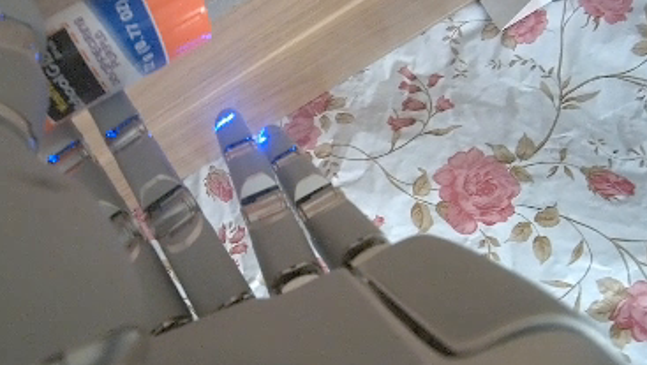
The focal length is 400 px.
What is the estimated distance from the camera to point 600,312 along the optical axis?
1.462ft

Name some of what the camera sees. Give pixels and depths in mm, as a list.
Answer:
- stick (113,25): 111 mm

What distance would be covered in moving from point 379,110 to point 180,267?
16.27 inches

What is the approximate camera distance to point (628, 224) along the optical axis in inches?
18.01

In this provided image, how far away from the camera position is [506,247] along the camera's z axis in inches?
17.60

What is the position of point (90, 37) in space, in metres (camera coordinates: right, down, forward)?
(-0.070, -0.041, 0.108)

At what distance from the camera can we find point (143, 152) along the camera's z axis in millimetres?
121

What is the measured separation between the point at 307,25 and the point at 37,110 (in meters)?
0.276

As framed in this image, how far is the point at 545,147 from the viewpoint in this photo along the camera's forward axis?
0.482 meters

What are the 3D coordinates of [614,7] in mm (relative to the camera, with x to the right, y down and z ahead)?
(304, -173, 540)

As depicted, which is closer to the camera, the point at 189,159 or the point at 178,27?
the point at 178,27

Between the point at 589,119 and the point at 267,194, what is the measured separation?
0.480 metres

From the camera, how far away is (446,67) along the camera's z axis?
0.520 m

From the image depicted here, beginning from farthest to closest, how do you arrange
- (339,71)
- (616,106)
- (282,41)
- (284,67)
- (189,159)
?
(616,106) → (339,71) → (189,159) → (284,67) → (282,41)

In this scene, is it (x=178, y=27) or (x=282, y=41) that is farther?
(x=282, y=41)

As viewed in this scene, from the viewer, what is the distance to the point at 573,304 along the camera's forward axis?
44.5 cm

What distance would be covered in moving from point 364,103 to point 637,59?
282 mm

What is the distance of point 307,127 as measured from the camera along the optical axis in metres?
0.487
